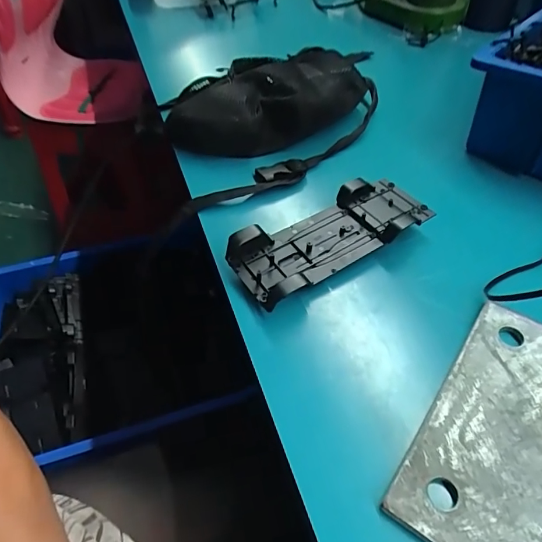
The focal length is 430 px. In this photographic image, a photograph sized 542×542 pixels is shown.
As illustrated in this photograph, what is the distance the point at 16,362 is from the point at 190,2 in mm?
839

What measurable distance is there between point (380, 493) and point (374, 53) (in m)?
0.724

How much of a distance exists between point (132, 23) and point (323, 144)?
0.640 m

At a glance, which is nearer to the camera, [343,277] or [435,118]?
[343,277]

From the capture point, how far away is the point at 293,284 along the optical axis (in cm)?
34.7

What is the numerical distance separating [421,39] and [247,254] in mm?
676

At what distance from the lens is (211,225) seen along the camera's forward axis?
441 millimetres

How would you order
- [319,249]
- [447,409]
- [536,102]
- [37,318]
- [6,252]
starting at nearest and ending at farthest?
[447,409], [319,249], [536,102], [37,318], [6,252]

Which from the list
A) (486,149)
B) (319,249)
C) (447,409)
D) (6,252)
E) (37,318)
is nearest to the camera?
(447,409)

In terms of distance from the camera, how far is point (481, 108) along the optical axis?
0.494 metres

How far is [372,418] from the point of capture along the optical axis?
0.302m

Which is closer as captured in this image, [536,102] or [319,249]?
[319,249]

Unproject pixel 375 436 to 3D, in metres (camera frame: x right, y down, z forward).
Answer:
(0.071, 0.113, 0.294)

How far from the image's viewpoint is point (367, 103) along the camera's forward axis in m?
0.596

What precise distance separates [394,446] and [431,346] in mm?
87

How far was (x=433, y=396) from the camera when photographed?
307 mm

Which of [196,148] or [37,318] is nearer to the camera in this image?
[196,148]

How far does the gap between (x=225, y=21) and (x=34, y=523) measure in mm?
960

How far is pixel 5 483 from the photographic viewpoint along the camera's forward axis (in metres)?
0.269

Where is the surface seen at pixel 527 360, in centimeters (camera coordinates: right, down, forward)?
(19.3, 6.7, 32.4)

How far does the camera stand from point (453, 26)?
0.806 m

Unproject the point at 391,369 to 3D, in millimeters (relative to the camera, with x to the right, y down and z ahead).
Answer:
(91, 75, 326)

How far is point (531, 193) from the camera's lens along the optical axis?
0.487m
